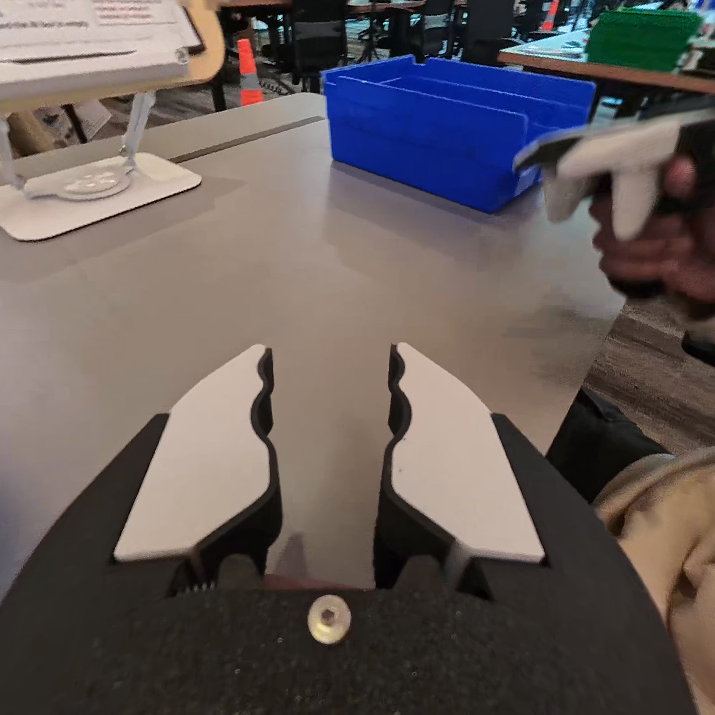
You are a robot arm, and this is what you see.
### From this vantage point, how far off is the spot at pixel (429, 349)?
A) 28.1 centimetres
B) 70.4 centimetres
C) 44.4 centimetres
A

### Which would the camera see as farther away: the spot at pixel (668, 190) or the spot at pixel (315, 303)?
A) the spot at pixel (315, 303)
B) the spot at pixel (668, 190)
A

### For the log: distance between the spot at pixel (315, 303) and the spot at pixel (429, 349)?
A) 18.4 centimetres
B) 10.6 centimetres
B

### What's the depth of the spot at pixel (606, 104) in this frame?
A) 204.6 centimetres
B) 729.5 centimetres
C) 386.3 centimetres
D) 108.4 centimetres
C

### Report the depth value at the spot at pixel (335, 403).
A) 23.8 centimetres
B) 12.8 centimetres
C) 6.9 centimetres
A

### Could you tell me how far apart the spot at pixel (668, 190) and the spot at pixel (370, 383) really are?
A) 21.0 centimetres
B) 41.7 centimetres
A

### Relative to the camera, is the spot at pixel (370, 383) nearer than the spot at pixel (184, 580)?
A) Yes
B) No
B

